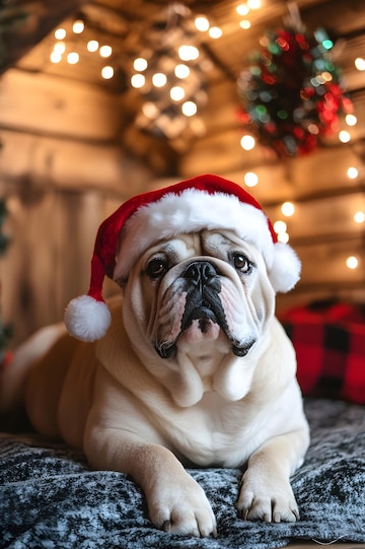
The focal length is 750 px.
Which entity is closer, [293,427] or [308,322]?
[293,427]

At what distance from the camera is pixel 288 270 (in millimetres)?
1744

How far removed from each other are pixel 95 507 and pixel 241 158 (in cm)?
208

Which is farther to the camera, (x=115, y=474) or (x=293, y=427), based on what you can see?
(x=293, y=427)

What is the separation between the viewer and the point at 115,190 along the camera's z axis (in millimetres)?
3376

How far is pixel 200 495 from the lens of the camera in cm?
132

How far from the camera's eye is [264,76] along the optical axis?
2.71 m

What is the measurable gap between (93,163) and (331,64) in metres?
1.18

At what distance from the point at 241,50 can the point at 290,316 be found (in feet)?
3.53

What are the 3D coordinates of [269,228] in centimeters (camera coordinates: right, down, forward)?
(20, -10, 173)

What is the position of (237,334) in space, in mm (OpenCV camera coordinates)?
(108, 117, 1475)

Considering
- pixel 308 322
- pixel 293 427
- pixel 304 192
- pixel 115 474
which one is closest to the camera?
pixel 115 474

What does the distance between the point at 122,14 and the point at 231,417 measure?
2.01 metres

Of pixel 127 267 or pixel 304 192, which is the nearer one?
pixel 127 267

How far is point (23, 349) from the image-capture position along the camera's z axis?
7.82 feet

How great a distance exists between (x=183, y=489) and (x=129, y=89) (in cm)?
229

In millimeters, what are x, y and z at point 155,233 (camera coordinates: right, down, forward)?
(-57, -86, 1599)

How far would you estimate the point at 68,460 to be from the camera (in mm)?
1665

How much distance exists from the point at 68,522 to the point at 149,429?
0.37 meters

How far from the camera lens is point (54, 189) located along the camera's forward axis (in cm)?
317

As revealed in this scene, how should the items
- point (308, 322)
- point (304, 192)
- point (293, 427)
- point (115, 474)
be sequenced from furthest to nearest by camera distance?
1. point (304, 192)
2. point (308, 322)
3. point (293, 427)
4. point (115, 474)

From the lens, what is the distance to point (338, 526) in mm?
1364

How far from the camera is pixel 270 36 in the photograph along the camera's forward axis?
2701 mm
